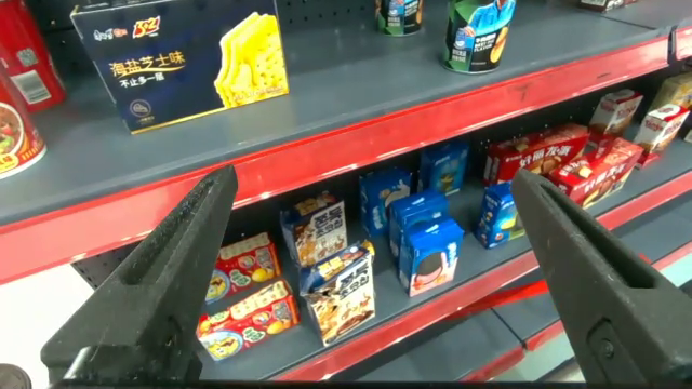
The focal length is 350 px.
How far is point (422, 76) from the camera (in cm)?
36.9
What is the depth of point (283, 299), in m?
0.564
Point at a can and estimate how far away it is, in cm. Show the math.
Pixel: (469, 37)
Edges: (446, 31), (506, 38)
Size in the image = √((506 − 446)² + (38 − 31)²) = 60 px
True size ≈ 6.1 cm
Depth = focal length × true size ÷ size in the image = 350 × 6.1 ÷ 60 = 35.6 cm
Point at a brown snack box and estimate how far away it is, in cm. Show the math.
Pixel: (536, 151)
Edges: (486, 168), (588, 140)
Size in the image = √((588 − 486)² + (168 − 140)²) = 106 px
True size ≈ 24.5 cm
Depth = focal length × true size ÷ size in the image = 350 × 24.5 ÷ 106 = 80.9 cm
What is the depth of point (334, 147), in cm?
30.3
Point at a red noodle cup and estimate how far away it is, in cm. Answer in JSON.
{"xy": [23, 146], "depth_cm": 28.2}
